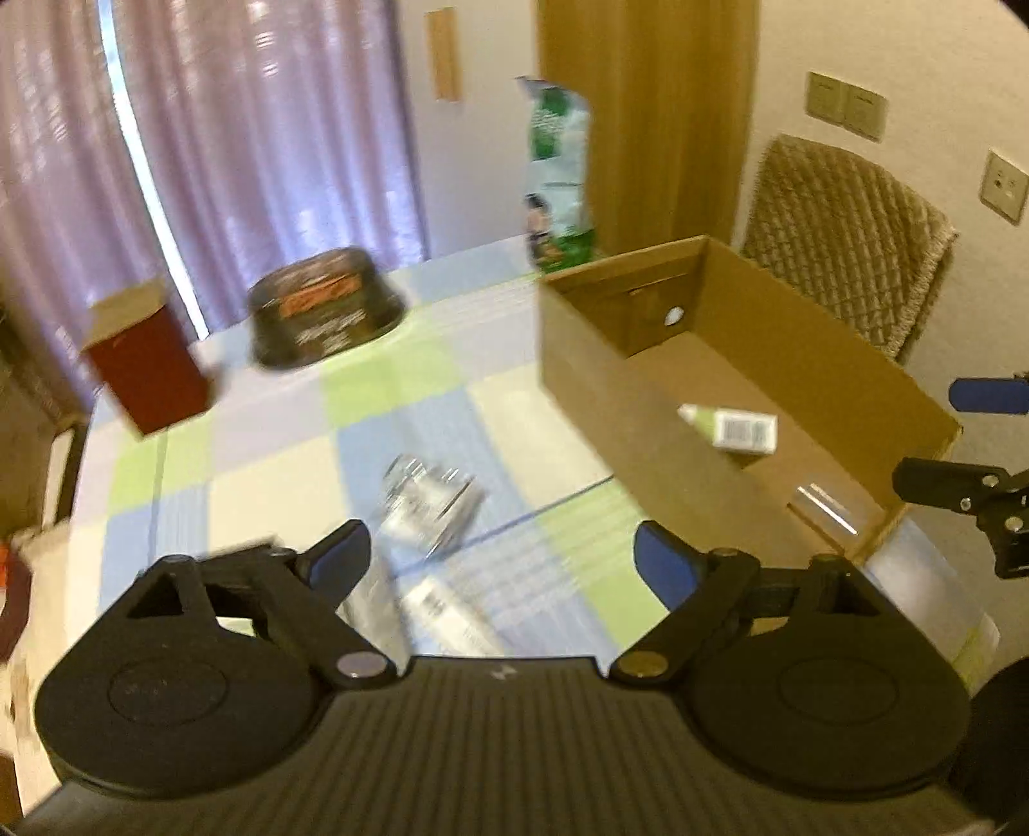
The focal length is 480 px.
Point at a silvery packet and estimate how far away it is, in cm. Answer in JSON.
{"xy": [431, 507], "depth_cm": 37.4}
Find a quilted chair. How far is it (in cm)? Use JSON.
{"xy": [841, 237], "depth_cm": 64.9}
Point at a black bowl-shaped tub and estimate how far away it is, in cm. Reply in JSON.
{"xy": [328, 310], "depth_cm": 52.2}
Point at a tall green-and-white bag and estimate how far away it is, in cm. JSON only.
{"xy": [555, 173], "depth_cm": 53.1}
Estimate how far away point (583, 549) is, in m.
0.359
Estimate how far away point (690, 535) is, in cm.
31.6
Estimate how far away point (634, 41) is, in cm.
58.5
